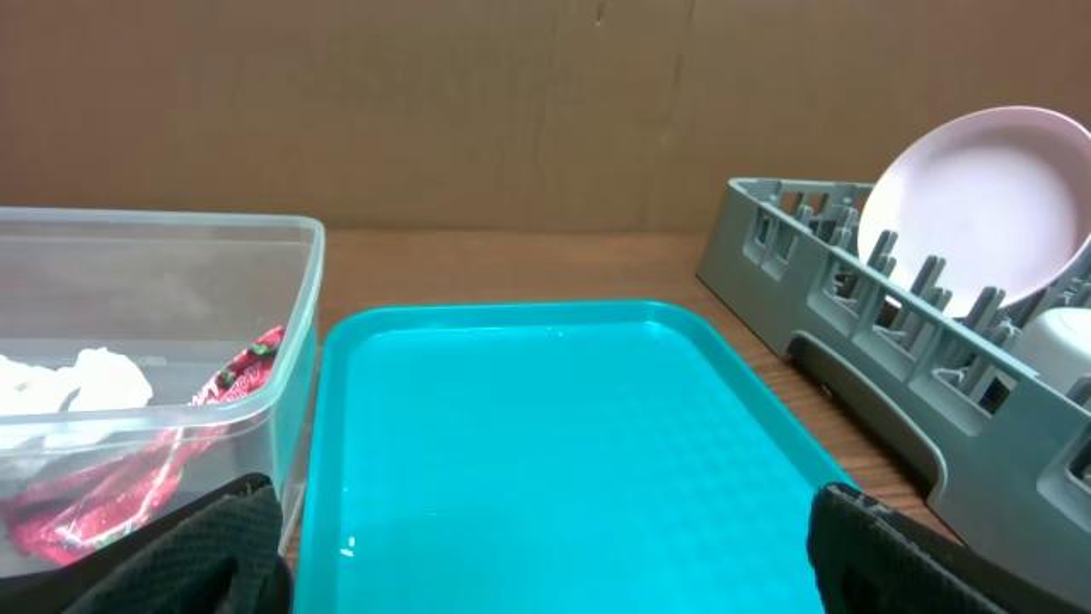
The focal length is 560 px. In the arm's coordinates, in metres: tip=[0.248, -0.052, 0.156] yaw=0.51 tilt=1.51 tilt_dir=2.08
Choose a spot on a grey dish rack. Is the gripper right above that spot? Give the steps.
Grey dish rack: at (982, 427)
Spot straight below the gripper: below the picture
Error right in the picture ≈ 0.259 m
Error up in the picture ≈ 0.169 m
Picture right, in the arm's axes = (cos(yaw), sin(yaw)) = (cos(0.51), sin(0.51)) = (0.873, 0.488)
Picture up, in the arm's axes = (-sin(yaw), cos(yaw)) = (-0.488, 0.873)
Move = error right · picture right + error up · picture up = 0.259 · (0.873, 0.488) + 0.169 · (-0.488, 0.873) = (0.144, 0.274) m
New position = tip + move = (0.248, -0.052) + (0.144, 0.274) = (0.392, 0.222) m
Length of the move = √(0.144² + 0.274²) = 0.310 m
Lined up (within 0.02 m)? 0.310 ≥ 0.02, so no
